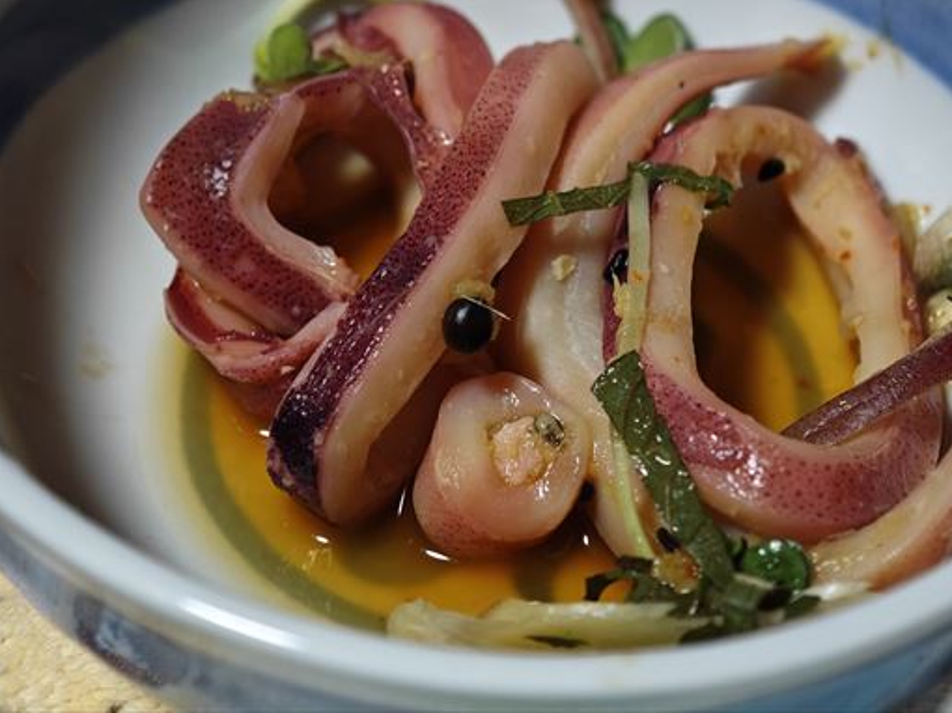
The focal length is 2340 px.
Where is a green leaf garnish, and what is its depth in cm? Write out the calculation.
Position in the image: (691, 527)
Edges: (598, 377), (755, 628)
Size in the image = sqrt((755 - 598)^2 + (628 - 377)^2) = 296 px
Real size ≈ 2.7 cm
Distance from the camera = focal length * real size / size in the image = 2340 * 2.7 / 296 = 21.3 cm
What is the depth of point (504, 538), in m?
0.229
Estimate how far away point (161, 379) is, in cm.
25.6
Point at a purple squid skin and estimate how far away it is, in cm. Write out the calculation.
Position in the image: (411, 267)
Edges: (292, 491), (564, 43)
Size in the image = sqrt((564 - 292)^2 + (491 - 43)^2) = 524 px
Real size ≈ 5.1 cm
Distance from the camera = focal length * real size / size in the image = 2340 * 5.1 / 524 = 22.8 cm
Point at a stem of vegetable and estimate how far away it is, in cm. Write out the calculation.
Position in the image: (635, 265)
Edges: (631, 349), (641, 172)
Size in the image = sqrt((641 - 631)^2 + (349 - 172)^2) = 177 px
Real size ≈ 1.8 cm
Distance from the camera = focal length * real size / size in the image = 2340 * 1.8 / 177 = 23.8 cm
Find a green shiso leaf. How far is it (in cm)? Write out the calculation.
Position in the image: (661, 465)
Edges: (609, 364), (723, 585)
Size in the image = sqrt((723 - 609)^2 + (585 - 364)^2) = 249 px
Real size ≈ 2.3 cm
Distance from the camera = focal length * real size / size in the image = 2340 * 2.3 / 249 = 21.6 cm
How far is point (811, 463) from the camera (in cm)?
21.9
